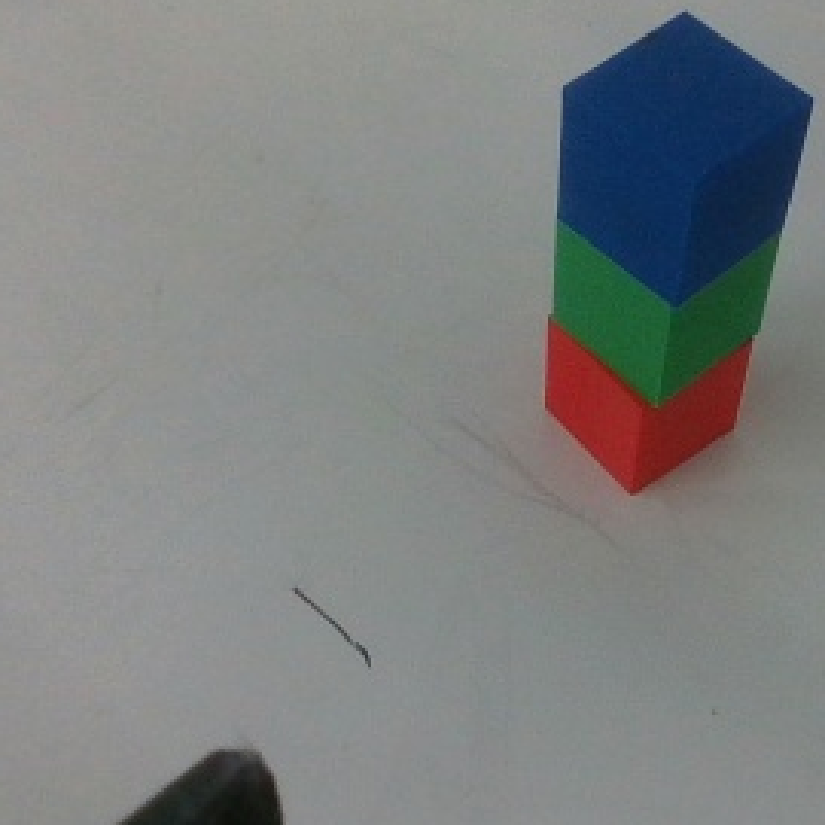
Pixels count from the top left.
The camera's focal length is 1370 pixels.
| the blue cube camera depth | 36.9 cm |
| width of the blue cube | 7.3 cm |
